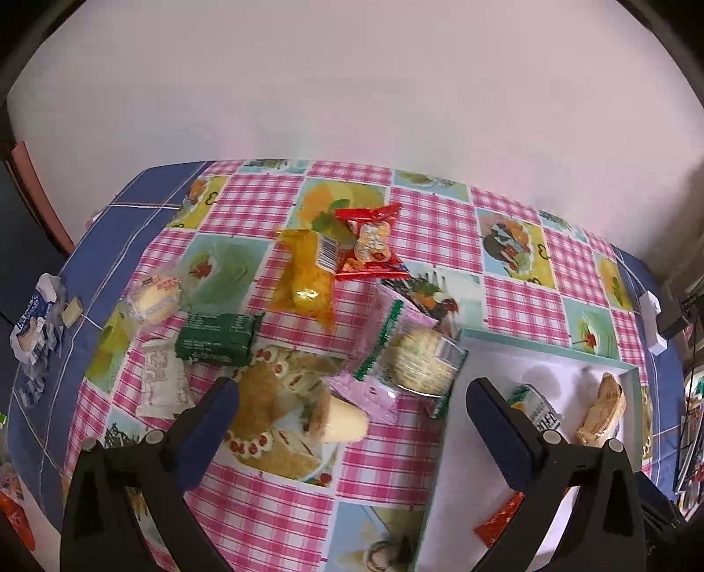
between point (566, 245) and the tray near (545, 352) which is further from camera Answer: point (566, 245)
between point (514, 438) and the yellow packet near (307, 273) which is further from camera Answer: yellow packet near (307, 273)
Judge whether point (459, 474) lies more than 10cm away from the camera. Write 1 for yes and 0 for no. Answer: 1
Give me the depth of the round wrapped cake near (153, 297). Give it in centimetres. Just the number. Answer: 21.2
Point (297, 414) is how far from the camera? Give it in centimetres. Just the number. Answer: 20.8
